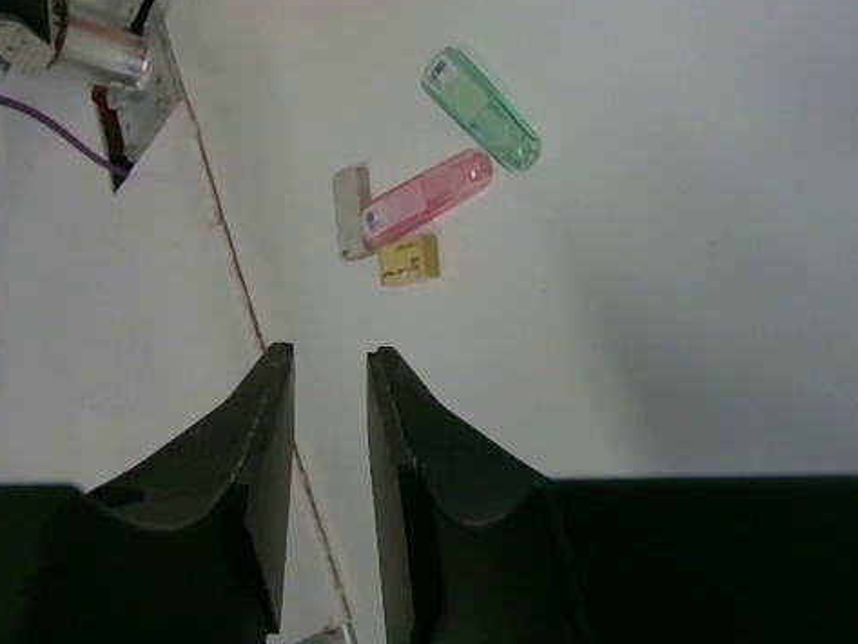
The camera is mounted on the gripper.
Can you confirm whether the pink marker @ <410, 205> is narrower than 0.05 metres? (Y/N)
Y.
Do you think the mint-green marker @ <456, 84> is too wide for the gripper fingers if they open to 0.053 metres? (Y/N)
N.
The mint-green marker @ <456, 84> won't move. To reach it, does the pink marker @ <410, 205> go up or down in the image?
Up.
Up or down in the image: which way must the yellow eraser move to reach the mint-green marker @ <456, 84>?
Up.
